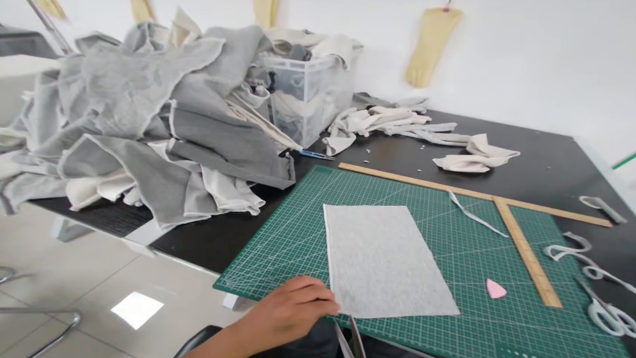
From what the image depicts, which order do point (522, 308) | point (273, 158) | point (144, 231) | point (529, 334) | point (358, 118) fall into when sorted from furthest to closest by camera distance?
1. point (358, 118)
2. point (273, 158)
3. point (144, 231)
4. point (522, 308)
5. point (529, 334)

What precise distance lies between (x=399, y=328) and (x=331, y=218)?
10.58 inches

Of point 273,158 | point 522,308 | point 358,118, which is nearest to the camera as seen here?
point 522,308

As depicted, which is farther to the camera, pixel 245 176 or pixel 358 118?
pixel 358 118

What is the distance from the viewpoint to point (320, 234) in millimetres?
431

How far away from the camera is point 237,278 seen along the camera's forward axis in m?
0.34

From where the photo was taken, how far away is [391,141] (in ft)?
2.75

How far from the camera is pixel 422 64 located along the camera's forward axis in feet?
3.47

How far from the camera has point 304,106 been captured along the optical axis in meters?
0.64

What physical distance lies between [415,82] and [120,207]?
121.0 centimetres

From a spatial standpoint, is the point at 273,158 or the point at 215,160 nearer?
the point at 215,160

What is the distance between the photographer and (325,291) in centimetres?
28.5

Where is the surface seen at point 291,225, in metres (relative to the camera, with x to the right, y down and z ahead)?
(-0.052, 0.123, 0.449)

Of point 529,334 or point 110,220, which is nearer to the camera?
point 529,334

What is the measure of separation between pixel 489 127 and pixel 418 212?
82.5 centimetres

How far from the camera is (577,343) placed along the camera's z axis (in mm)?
273

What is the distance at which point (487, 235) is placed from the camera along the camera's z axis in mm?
455

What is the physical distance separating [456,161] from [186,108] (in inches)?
26.90

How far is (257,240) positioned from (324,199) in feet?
0.62

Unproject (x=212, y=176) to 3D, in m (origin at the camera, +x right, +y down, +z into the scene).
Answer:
(-0.205, -0.004, 0.468)

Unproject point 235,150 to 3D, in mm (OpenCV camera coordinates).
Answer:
(-169, -71, 504)

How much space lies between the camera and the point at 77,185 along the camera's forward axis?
46.6cm

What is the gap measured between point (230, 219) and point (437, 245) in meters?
0.45
